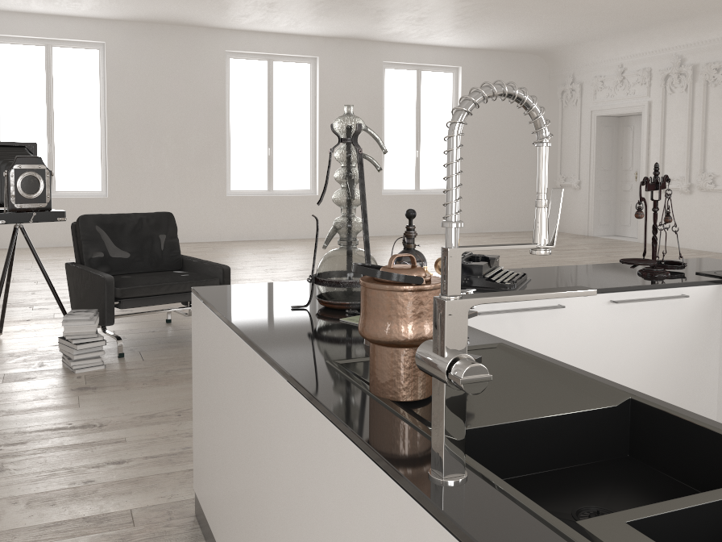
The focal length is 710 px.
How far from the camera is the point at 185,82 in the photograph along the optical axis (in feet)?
40.5

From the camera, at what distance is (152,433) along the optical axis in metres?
3.64

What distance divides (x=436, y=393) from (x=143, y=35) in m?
12.3

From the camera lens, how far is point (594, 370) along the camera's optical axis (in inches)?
109

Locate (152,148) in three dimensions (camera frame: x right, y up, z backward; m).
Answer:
(-3.64, 2.15, -12.29)

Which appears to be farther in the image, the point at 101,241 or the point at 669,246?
the point at 669,246

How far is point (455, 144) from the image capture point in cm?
100

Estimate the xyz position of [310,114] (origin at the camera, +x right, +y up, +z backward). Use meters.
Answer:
(-0.97, 3.01, -13.49)

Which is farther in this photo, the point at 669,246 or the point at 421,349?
the point at 669,246

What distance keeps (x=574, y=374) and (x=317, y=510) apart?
24.4 inches

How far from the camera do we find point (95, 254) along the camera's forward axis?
551 centimetres

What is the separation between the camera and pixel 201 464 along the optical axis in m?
2.63

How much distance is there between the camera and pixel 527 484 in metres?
1.32

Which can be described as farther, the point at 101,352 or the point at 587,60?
the point at 587,60

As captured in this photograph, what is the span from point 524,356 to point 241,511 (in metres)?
0.93

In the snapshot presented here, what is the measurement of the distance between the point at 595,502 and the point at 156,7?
36.5ft

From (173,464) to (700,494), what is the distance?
265 centimetres

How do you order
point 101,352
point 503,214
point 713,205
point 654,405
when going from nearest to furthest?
point 654,405 → point 101,352 → point 713,205 → point 503,214

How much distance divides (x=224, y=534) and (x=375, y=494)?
4.24 feet

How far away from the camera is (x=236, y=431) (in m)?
2.08

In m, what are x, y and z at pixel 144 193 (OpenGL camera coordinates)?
(-3.78, 1.36, -12.35)

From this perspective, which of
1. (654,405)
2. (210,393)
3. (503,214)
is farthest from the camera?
(503,214)

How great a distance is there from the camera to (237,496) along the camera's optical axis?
6.89 ft
